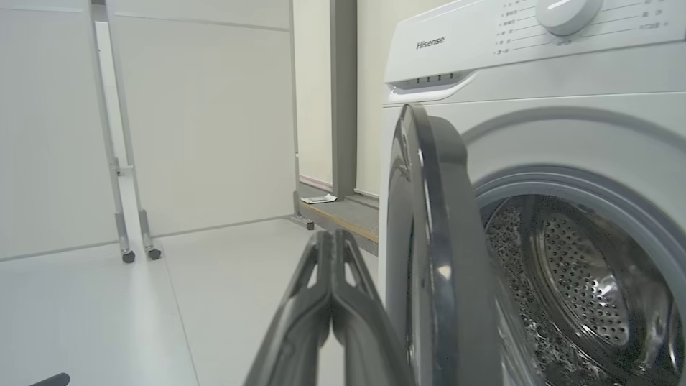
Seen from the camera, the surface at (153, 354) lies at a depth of 107.1 centimeters.
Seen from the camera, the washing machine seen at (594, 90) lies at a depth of 34.8 centimeters.
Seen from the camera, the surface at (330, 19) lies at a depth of 208.7 centimeters.
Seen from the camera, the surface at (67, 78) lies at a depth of 153.7 centimeters.
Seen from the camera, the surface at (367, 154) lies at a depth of 228.8 centimeters.
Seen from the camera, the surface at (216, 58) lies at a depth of 185.8 centimeters.
